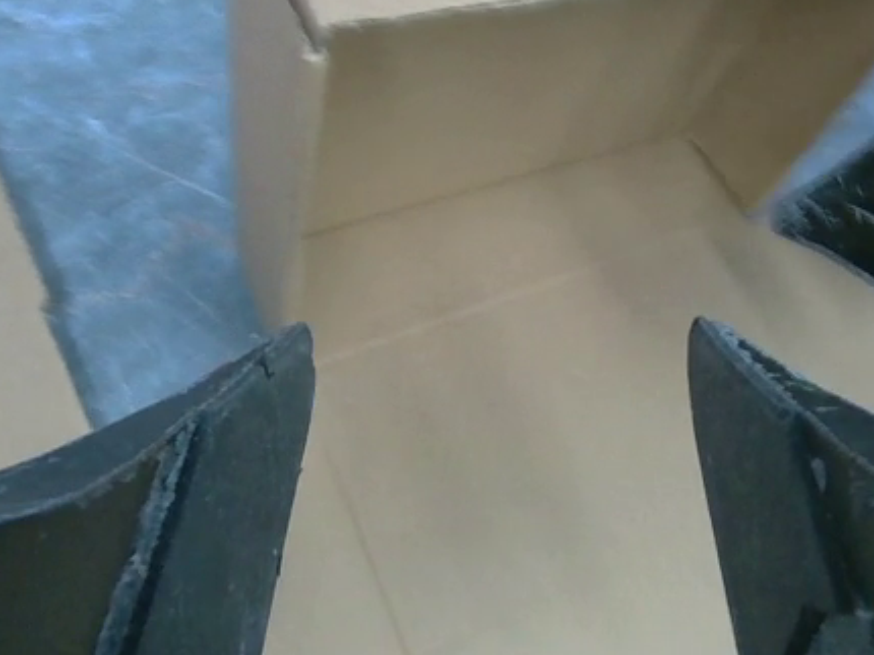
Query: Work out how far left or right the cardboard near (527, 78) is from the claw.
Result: right: 0.010 m
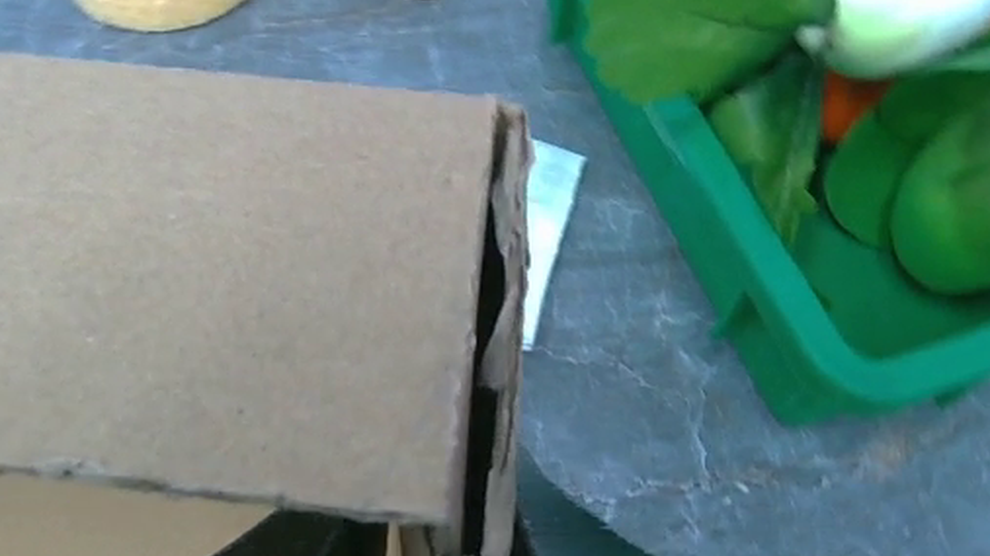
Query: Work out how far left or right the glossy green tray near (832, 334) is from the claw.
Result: right: 0.107 m
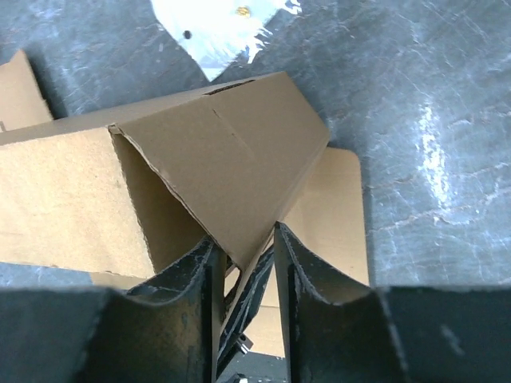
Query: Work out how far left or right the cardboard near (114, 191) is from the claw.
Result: left: 0.054 m
